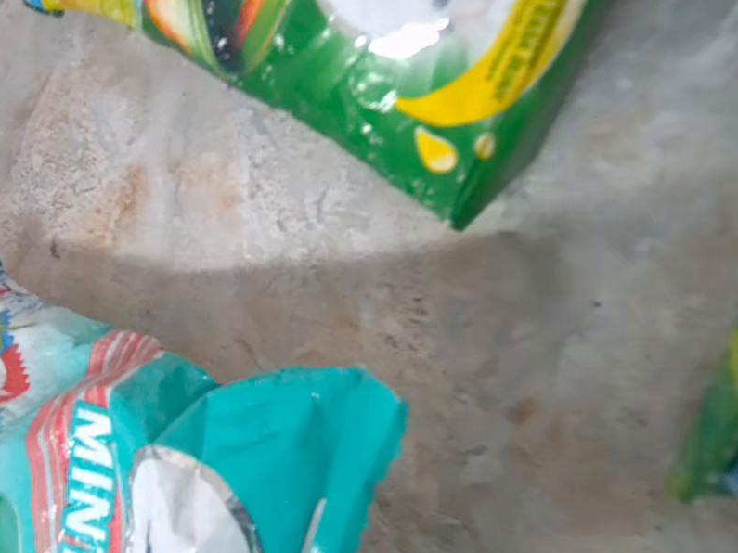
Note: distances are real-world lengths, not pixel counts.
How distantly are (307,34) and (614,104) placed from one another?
55 mm

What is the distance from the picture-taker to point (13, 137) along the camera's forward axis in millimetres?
198

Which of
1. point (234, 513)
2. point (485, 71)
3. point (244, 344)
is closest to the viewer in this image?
point (234, 513)

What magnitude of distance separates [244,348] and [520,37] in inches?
3.27

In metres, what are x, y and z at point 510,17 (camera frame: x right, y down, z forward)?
(0.020, -0.036, 0.106)

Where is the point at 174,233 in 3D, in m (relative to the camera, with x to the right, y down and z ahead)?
(-0.052, -0.010, 0.161)

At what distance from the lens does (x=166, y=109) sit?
16.9 cm

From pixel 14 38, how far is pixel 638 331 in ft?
0.676

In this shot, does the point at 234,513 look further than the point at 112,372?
No

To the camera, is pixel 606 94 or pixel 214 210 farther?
pixel 214 210

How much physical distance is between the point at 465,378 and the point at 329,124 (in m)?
0.052

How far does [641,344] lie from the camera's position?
112 millimetres

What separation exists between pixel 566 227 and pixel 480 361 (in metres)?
0.027

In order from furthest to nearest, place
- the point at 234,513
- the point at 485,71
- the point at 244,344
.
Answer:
the point at 244,344
the point at 485,71
the point at 234,513

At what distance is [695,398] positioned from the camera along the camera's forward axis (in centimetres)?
10.7

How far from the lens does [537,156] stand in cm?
12.5

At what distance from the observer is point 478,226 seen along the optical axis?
12.7 cm

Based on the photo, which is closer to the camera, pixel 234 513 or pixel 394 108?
pixel 234 513

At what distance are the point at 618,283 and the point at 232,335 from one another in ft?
0.274

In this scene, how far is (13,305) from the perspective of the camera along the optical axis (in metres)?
0.141

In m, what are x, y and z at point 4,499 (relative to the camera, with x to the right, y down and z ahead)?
(-0.072, 0.041, 0.110)

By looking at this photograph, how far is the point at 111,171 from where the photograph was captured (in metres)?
0.175

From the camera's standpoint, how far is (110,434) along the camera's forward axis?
10.0 cm
